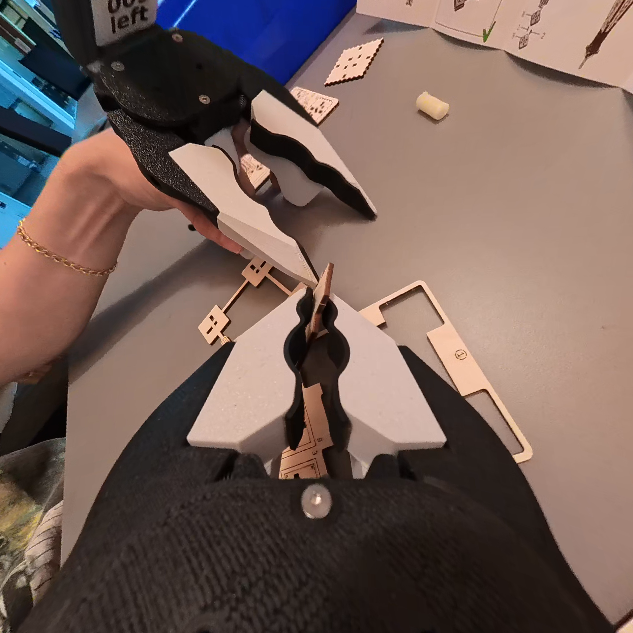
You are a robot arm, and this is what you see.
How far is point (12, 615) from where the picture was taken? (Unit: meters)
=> The camera is 0.18 m from point (12, 615).
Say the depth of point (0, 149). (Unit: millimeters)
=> It's about 3763 mm away.
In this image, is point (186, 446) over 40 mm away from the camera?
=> Yes.
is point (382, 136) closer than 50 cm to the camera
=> Yes.
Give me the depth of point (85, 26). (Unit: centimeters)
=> Around 12 cm.
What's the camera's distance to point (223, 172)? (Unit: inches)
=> Point (223, 172) sits about 6 in away.
